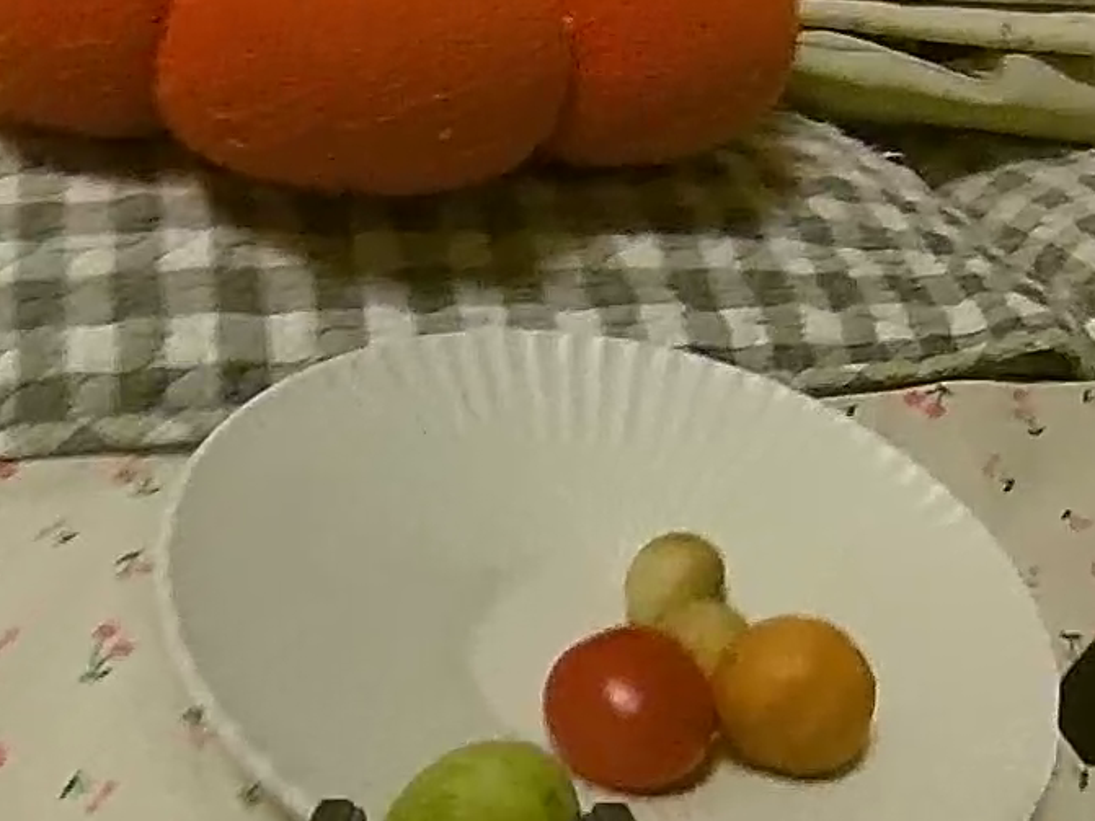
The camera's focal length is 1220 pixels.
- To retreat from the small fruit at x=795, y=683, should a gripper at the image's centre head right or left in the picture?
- Left
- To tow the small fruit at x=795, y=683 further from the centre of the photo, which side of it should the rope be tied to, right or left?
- Right
